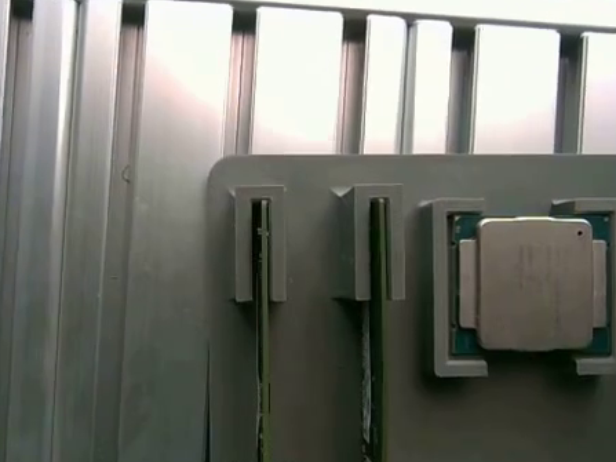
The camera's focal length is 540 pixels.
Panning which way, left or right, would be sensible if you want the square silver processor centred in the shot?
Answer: right
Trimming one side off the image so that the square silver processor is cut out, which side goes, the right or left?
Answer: right
